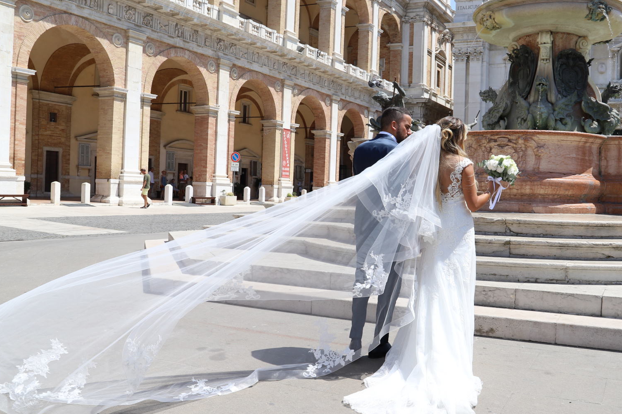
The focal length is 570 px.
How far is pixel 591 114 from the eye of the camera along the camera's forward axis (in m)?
9.10

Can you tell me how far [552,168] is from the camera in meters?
8.06

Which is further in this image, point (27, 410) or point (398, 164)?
point (398, 164)

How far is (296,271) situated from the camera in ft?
14.5

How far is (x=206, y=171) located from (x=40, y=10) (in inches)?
386

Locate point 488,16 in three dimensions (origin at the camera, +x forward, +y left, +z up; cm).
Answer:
(963, -306, 329)

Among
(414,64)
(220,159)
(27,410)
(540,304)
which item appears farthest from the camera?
(414,64)

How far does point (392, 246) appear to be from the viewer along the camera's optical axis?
393cm

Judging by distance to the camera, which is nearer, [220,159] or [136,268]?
[136,268]

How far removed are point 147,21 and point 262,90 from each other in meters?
8.21

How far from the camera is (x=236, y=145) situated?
3888cm

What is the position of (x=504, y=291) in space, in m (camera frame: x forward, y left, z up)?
(5.33, -1.85, -0.81)

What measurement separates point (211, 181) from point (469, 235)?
24.8m

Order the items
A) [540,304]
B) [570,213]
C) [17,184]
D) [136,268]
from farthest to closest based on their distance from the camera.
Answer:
[17,184], [570,213], [540,304], [136,268]

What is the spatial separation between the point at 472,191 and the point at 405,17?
4319 cm

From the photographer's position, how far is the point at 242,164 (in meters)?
39.3

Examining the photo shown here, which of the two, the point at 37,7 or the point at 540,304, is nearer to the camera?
the point at 540,304

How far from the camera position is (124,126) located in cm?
2373

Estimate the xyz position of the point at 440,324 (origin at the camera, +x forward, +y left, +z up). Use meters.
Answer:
(3.71, -0.85, -0.78)

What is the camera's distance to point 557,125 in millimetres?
9253

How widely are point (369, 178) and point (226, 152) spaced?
990 inches

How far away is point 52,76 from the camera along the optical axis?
2830cm

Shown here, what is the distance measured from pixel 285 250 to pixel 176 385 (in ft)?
3.69
